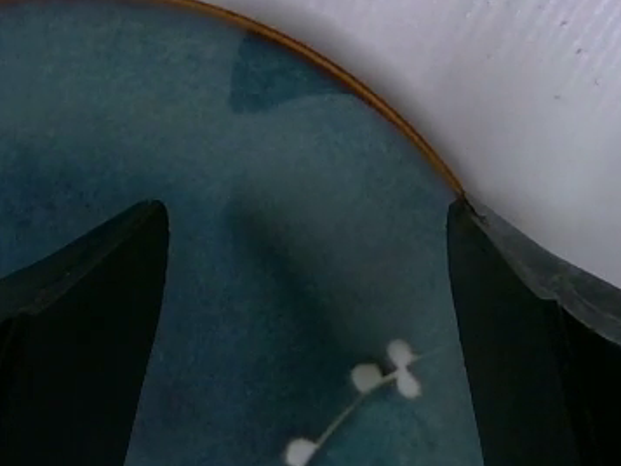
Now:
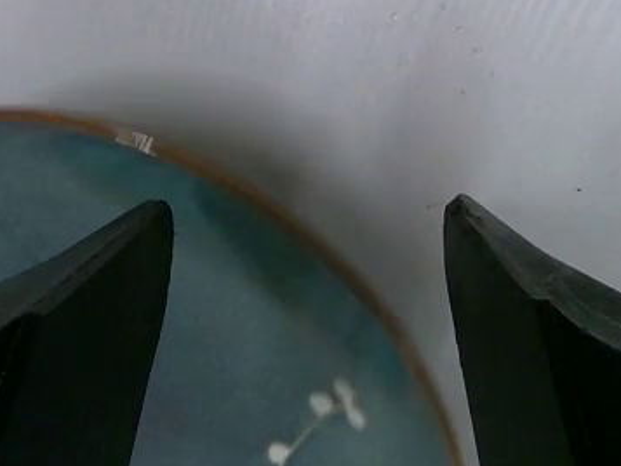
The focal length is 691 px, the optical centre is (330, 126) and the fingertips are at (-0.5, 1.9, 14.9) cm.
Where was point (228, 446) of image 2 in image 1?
[241, 448]
